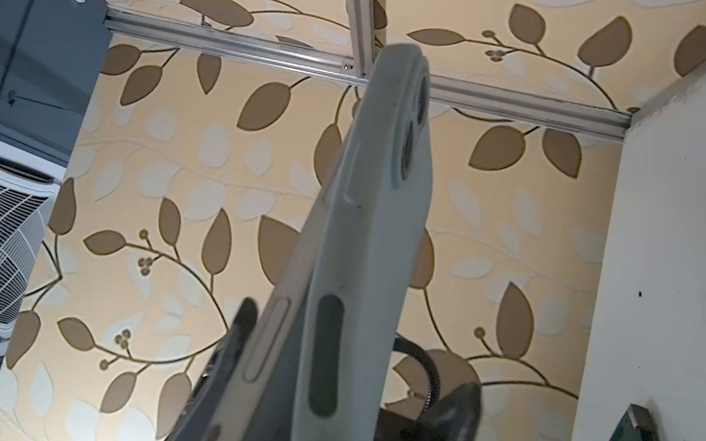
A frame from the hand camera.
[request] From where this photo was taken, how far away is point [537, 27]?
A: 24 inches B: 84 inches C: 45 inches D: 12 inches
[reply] A
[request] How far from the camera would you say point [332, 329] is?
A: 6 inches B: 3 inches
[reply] B
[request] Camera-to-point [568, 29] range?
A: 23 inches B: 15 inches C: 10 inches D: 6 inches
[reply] A
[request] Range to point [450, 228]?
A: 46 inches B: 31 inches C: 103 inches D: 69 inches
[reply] B
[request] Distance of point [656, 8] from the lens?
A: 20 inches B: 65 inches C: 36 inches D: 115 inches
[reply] A
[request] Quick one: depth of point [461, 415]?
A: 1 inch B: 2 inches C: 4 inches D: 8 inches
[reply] D
